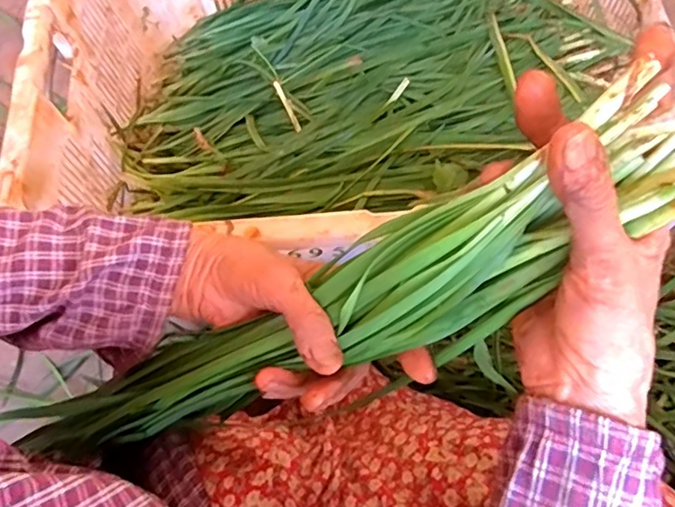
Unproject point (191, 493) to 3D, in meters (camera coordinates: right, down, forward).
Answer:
(-0.094, 0.156, 0.370)

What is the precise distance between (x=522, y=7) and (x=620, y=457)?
62.8 cm

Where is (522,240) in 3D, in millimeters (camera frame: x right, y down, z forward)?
(81, -6, 247)

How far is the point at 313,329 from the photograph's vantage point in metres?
0.291

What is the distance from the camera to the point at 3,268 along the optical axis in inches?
12.57

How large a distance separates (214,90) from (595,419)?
0.638 m

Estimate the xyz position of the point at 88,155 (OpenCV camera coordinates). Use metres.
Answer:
(-0.276, -0.109, 0.640)

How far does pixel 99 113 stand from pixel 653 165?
2.083 feet

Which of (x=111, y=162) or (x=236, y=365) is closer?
(x=236, y=365)

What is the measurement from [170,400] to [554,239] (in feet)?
0.775

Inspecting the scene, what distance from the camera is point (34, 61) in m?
0.574

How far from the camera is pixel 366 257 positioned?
0.929 ft

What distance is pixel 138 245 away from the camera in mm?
328

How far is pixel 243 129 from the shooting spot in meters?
0.672

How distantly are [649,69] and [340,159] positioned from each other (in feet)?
1.287

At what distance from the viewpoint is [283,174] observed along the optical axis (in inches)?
23.38

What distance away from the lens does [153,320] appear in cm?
34.6

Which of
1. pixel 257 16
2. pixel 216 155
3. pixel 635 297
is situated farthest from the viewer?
pixel 257 16

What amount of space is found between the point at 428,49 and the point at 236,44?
0.302m

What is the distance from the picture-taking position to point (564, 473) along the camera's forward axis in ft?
0.735

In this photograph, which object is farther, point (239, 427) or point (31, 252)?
point (239, 427)

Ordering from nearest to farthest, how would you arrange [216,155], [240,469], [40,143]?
[240,469] < [40,143] < [216,155]

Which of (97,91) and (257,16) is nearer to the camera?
(97,91)
